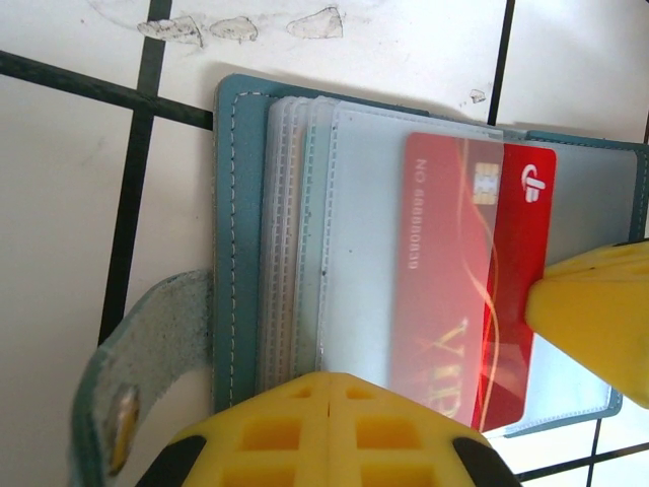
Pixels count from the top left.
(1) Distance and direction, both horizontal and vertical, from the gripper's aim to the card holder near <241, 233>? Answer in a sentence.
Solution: For a straight-on approach to the card holder near <241, 233>, shift the end effector 18 millimetres left and 38 millimetres up.
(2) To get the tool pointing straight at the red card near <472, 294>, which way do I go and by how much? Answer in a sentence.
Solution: The gripper is lined up with the red card near <472, 294> once it moves 40 millimetres right and 11 millimetres up.
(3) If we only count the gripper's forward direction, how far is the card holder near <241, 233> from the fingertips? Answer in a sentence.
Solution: The along-axis distance from the fingertips to the card holder near <241, 233> works out to 6 millimetres.
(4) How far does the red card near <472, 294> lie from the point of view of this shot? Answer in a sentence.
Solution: The red card near <472, 294> has a depth from the camera of 110 millimetres.
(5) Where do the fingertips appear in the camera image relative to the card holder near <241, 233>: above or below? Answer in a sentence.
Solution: The fingertips appear below the card holder near <241, 233> in the camera image.
